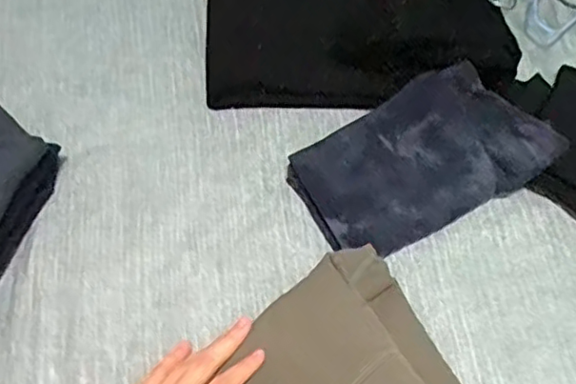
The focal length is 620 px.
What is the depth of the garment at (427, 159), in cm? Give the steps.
Endpoints: (332, 248), (540, 119)
True size: about 22.4 cm
Size in pixels = sqrt((540 - 332)^2 + (248 - 119)^2) = 245 px
Distance from the camera = focal length * true size / size in pixels = 620 * 22.4 / 245 = 56.7 cm
